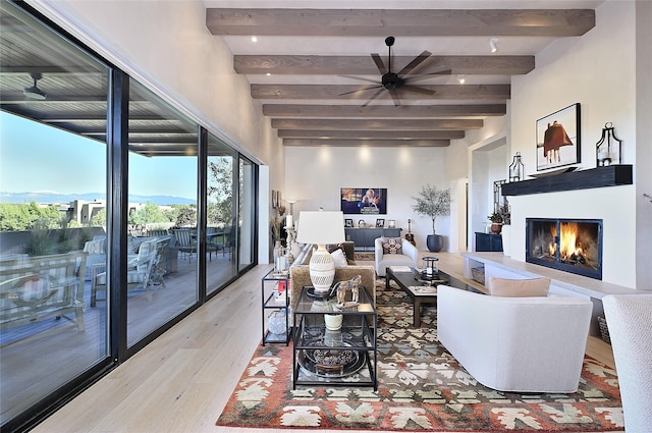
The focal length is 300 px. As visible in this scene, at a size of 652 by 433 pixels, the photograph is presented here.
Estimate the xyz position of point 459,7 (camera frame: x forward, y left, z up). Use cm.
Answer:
(358, -157, 245)

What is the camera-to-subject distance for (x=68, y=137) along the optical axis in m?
2.06

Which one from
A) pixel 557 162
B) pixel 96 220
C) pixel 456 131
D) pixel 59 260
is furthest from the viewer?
pixel 456 131

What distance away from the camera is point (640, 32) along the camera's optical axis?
122 inches

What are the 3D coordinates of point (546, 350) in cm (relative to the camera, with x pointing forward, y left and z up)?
(208, -151, -92)

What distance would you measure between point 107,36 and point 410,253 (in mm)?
5400

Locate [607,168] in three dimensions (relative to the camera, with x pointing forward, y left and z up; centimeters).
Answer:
(326, -302, 51)

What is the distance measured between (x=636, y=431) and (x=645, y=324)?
370mm

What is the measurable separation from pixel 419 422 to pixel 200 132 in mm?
3964

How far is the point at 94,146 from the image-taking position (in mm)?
2322

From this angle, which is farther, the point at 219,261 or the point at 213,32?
the point at 219,261

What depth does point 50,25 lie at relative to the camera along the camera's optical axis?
1939 mm

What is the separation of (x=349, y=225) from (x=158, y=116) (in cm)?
750

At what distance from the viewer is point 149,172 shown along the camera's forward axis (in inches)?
121

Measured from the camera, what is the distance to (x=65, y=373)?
212 cm

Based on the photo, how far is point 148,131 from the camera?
9.98 feet

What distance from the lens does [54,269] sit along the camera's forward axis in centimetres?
197

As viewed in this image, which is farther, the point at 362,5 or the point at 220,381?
the point at 362,5

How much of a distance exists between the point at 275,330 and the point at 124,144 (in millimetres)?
2203

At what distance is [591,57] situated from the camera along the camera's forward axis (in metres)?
3.66

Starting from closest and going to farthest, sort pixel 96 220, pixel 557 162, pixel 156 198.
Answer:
1. pixel 96 220
2. pixel 156 198
3. pixel 557 162

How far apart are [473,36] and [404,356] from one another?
12.5ft

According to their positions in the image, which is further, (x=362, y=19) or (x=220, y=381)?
(x=362, y=19)
